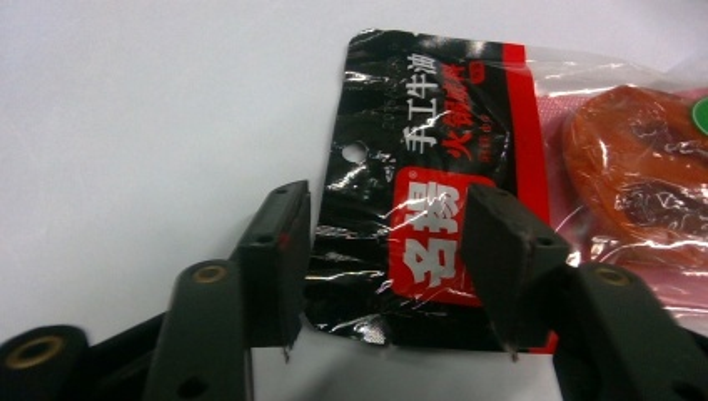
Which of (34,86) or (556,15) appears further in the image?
(556,15)

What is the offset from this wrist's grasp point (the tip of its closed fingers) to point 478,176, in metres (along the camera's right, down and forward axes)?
(0.029, -0.015, 0.000)

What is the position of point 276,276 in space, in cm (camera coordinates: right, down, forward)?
(-1.5, 1.5, 7.1)

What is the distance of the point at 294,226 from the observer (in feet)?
0.265

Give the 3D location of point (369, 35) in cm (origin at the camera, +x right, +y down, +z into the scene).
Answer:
(0.6, -6.6, 14.4)

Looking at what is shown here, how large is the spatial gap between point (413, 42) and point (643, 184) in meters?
0.090

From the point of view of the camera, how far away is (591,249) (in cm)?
10.2

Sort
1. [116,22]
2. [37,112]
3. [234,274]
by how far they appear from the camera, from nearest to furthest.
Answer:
[234,274] → [37,112] → [116,22]

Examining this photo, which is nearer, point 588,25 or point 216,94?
point 216,94

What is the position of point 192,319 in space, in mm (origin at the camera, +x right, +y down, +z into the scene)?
(-24, 18, 54)

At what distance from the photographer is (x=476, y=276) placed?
87mm

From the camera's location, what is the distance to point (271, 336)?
0.243 ft

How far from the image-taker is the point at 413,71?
0.132 metres

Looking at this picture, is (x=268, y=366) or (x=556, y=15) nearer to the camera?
(x=268, y=366)

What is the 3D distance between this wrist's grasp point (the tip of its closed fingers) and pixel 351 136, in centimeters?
3.2

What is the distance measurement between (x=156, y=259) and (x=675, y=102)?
0.164 meters

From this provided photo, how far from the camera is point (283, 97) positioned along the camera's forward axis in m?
0.134

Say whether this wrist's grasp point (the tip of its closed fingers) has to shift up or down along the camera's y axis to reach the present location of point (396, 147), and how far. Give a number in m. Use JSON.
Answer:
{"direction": "up", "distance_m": 0.025}

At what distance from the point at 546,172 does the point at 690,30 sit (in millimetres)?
116

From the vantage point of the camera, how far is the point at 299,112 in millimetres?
131

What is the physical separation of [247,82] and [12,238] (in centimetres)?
8.8

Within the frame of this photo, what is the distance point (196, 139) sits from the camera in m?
0.125

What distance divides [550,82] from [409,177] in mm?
73

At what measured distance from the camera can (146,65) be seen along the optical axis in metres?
0.139

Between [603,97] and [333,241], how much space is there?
9.8 cm

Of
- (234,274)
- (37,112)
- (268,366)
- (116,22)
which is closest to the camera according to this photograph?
(234,274)

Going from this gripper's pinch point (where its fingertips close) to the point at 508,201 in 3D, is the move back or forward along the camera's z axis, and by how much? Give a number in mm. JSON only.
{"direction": "back", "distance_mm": 28}
